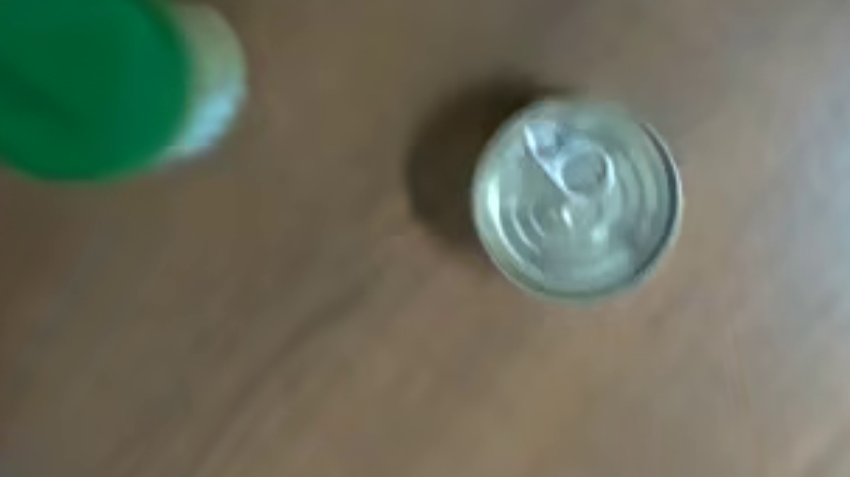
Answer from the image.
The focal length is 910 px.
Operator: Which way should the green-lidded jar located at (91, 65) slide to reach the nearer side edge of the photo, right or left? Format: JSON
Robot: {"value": "left"}
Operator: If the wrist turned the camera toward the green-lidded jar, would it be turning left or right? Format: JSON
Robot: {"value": "left"}
